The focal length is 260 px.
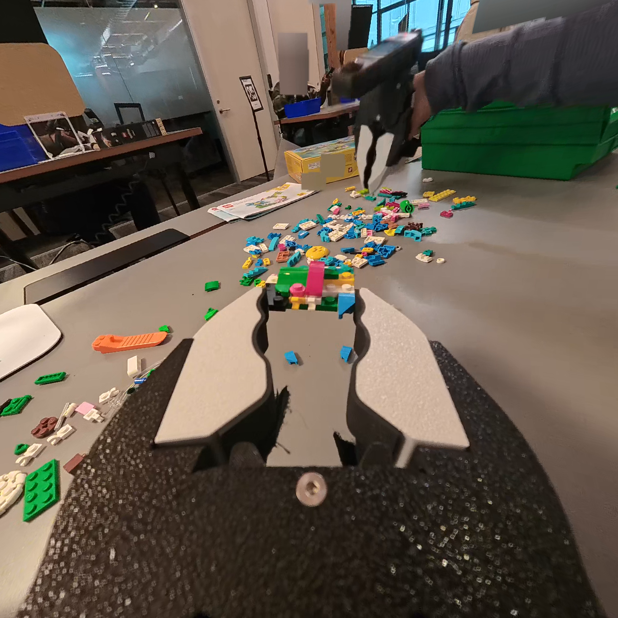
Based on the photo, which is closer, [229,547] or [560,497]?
[229,547]

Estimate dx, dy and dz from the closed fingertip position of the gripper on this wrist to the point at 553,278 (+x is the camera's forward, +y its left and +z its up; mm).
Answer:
(99, -229, 19)

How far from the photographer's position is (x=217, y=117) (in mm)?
3484

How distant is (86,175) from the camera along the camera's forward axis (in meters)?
1.264

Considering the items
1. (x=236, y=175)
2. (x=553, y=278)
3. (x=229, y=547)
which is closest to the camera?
(x=229, y=547)

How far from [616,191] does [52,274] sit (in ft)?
2.891

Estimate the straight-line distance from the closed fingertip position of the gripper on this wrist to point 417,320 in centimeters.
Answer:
13.1

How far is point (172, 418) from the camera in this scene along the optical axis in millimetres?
66

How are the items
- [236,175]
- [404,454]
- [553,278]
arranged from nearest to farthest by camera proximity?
[404,454] → [553,278] → [236,175]

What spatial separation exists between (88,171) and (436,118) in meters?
1.614

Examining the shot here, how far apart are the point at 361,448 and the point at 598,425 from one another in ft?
0.435

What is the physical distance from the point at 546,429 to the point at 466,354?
2.39 inches

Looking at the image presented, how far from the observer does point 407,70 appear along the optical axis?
1.057 feet

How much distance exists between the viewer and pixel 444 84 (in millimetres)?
341

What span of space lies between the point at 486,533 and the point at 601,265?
330 millimetres

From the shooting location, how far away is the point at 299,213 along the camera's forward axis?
49.1 cm

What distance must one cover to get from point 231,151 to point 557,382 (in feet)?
14.587

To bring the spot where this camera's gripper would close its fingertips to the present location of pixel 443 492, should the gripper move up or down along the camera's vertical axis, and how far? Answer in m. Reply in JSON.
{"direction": "down", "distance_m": 0.044}

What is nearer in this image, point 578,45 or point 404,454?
point 404,454

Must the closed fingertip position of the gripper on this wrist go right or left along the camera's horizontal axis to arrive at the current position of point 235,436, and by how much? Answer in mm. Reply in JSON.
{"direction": "left", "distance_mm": 19}

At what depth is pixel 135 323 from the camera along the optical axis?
0.969 feet

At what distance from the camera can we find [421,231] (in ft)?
1.157

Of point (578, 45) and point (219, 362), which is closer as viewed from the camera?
point (219, 362)

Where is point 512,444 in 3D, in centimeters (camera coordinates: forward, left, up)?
(6.1, -4.8, -3.2)

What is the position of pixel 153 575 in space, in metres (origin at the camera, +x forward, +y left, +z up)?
(0.040, 0.024, -0.041)

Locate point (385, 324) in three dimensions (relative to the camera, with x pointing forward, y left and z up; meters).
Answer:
(0.100, -0.029, -0.006)

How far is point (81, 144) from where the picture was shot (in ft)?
4.075
